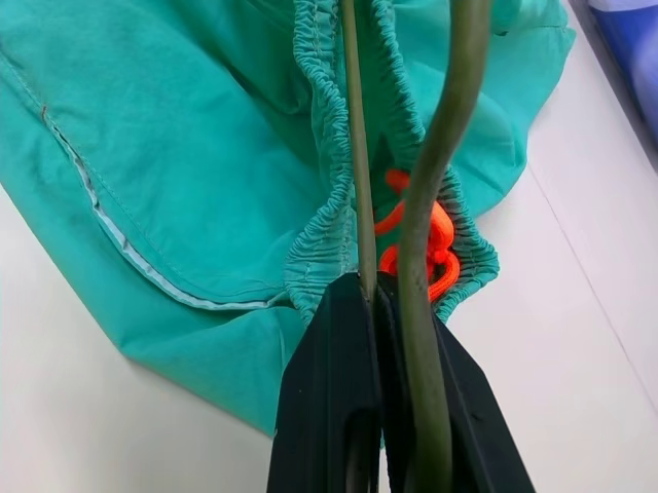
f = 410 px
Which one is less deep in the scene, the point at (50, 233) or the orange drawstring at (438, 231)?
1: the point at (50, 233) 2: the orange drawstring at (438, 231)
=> 2
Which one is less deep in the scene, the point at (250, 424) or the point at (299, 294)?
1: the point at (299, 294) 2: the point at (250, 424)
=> 1
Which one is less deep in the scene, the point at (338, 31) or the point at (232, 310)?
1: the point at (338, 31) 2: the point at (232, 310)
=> 1
